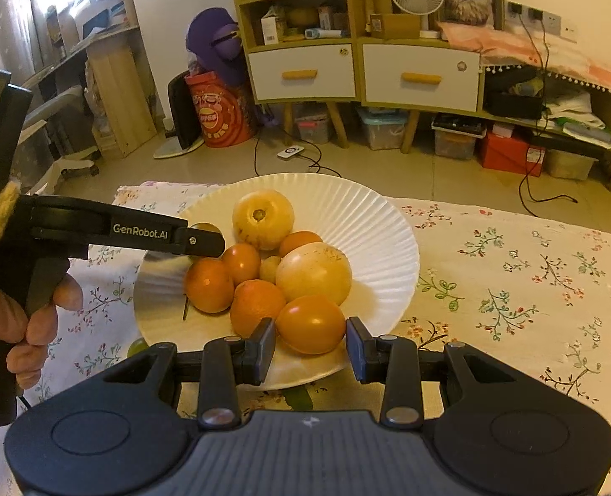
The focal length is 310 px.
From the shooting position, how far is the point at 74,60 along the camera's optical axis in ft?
3.54

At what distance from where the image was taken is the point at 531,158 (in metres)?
0.80

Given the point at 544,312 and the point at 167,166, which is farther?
the point at 167,166

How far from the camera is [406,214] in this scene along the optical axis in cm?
28.4

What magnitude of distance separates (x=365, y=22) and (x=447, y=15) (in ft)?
1.04

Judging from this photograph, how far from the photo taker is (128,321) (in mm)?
238

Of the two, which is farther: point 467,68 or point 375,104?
point 375,104

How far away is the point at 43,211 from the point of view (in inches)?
3.69

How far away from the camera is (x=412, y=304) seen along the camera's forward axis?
8.35 inches

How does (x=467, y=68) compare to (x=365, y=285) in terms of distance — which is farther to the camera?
(x=467, y=68)

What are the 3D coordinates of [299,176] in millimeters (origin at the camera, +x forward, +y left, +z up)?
(292, 6, 68)

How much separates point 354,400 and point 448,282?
0.377 feet

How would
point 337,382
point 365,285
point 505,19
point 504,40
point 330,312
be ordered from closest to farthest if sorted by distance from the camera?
point 330,312, point 337,382, point 365,285, point 504,40, point 505,19

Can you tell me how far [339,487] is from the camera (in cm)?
3.6

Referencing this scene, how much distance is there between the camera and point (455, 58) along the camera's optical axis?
2.319 feet

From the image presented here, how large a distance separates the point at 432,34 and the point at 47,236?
1.08m

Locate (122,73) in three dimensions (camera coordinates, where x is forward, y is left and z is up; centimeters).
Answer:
(127.8, 99.3, 94.8)

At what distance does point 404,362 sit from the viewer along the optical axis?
0.270 feet

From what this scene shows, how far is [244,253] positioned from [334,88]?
87.1 cm

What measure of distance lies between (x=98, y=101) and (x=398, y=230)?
1701 mm

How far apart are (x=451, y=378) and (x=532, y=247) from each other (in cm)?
23.6

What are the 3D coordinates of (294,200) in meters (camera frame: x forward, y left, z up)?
(0.285, 0.010, 0.043)

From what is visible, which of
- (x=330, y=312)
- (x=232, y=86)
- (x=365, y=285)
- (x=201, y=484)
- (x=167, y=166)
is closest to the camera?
(x=201, y=484)
